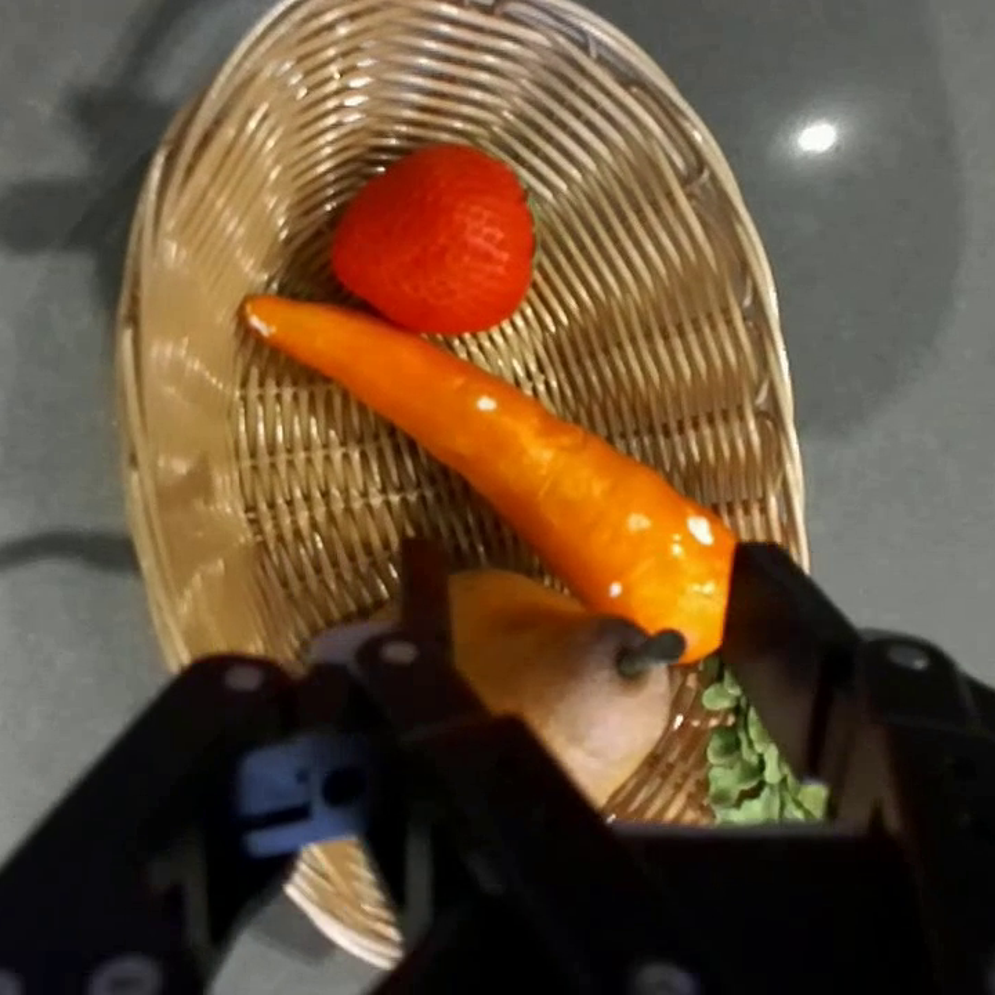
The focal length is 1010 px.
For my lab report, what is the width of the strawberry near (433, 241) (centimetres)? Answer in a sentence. A grasp on the strawberry near (433, 241) requires a jaw opening of about 4.6 centimetres.
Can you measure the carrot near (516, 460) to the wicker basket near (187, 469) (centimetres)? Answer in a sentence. The distance from the carrot near (516, 460) to the wicker basket near (187, 469) is 7.6 centimetres.
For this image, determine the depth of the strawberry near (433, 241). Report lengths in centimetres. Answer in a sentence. From where the picture was taken, the strawberry near (433, 241) is about 22.6 centimetres away.
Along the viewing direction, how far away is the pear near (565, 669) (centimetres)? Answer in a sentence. Seen from the camera, the pear near (565, 669) lies at a depth of 17.8 centimetres.
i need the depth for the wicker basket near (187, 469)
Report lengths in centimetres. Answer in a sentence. Measured from the camera, the wicker basket near (187, 469) is 21.7 centimetres away.
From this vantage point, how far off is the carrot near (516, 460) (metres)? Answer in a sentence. The estimated depth of the carrot near (516, 460) from the camera is 0.240 metres.
